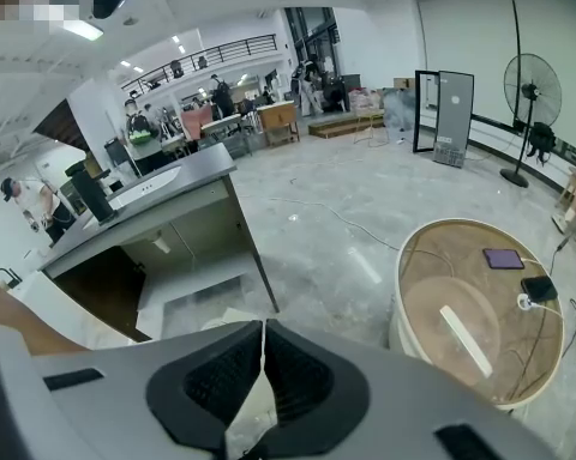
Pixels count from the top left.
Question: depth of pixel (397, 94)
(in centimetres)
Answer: 260.8 centimetres

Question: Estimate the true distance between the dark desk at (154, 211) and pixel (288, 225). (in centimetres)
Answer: 109.6 centimetres

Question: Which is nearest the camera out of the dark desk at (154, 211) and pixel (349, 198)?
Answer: the dark desk at (154, 211)

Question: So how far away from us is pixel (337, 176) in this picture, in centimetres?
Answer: 191.3 centimetres

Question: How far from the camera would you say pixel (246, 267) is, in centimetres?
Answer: 88.8 centimetres

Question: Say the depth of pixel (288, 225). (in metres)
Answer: 1.438 metres

